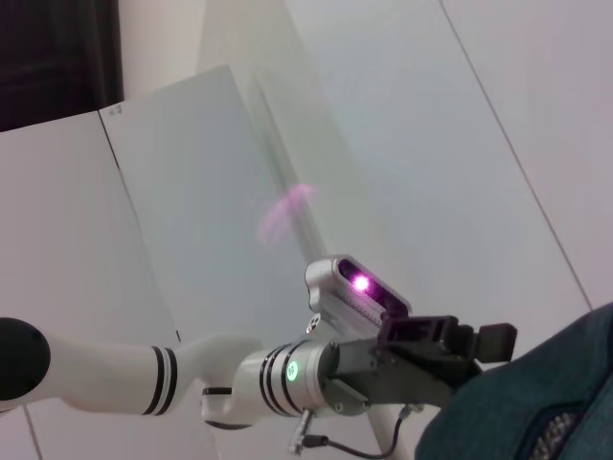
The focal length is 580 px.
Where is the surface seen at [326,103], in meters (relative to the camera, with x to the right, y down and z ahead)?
(0.025, -0.246, 1.109)

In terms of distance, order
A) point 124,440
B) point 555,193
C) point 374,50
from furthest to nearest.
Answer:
1. point 124,440
2. point 374,50
3. point 555,193

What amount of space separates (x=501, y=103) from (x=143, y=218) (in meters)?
0.98

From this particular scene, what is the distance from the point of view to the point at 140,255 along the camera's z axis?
139.5cm

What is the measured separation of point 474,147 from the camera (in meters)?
0.76

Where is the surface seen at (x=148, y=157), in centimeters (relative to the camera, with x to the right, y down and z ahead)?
(-41.3, -18.7, 146.6)

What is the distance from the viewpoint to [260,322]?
135.5 cm

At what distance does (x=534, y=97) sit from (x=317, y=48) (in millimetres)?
524

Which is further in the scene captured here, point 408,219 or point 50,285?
point 50,285

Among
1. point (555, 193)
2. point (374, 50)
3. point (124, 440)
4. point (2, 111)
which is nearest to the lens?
point (555, 193)

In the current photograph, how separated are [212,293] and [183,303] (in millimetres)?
70

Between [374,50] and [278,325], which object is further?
[278,325]

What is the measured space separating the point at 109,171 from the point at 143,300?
338 millimetres

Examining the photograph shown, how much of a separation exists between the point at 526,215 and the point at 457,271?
0.19m

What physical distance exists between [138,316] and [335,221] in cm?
51.9

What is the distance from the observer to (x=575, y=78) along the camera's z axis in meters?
0.59

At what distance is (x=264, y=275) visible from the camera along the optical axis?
1380 mm

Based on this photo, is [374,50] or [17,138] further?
[17,138]

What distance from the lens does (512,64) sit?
65.5cm

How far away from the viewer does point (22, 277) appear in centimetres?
135.0

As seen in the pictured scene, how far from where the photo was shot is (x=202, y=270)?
4.556 ft

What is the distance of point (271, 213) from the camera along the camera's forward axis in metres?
1.42

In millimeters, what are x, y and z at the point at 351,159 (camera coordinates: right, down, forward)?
(73, -135, 1079)
